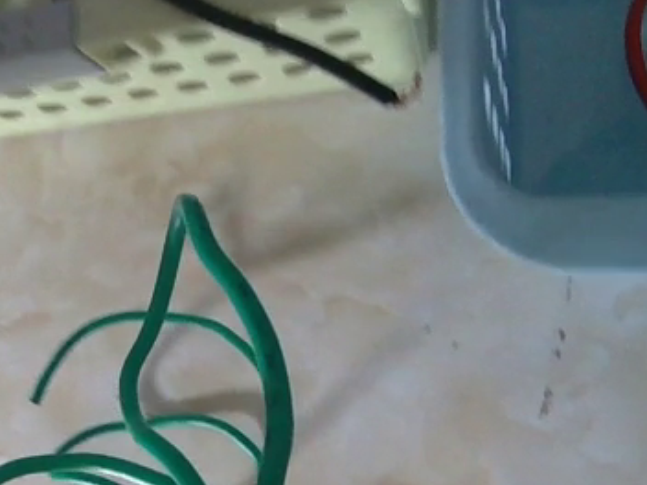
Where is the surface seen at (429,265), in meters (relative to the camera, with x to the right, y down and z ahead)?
(0.027, 0.006, 0.192)

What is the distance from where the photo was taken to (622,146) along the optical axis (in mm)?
182

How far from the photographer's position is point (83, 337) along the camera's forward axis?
21.5cm

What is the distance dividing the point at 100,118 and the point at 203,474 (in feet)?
0.364

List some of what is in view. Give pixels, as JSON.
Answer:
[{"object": "held green cable", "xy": [278, 394]}, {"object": "black cable", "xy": [228, 17]}]

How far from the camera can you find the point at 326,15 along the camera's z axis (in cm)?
12.5

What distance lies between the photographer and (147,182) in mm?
216

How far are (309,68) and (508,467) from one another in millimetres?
110

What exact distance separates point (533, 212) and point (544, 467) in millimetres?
97

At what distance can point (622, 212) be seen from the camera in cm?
10.3

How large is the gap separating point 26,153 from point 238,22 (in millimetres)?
137

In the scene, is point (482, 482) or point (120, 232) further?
point (120, 232)

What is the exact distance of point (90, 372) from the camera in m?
0.213

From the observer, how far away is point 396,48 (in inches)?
6.74

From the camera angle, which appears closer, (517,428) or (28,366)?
(517,428)

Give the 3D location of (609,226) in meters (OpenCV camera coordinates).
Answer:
(0.038, -0.002, 0.103)

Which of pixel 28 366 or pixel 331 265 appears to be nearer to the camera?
pixel 331 265

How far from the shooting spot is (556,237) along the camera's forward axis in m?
0.105
